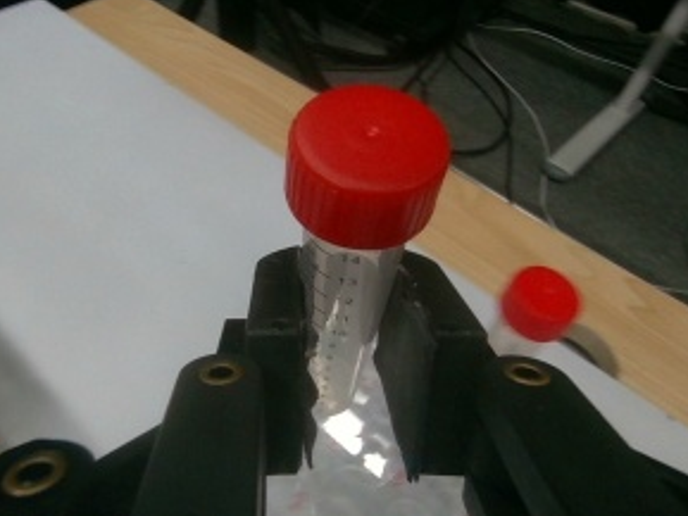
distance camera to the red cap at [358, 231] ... 2.2 inches
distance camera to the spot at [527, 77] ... 63.9 inches
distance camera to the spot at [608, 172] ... 54.0 inches
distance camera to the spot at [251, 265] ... 12.0 inches
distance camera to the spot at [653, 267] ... 46.7 inches
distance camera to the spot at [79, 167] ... 13.4 inches
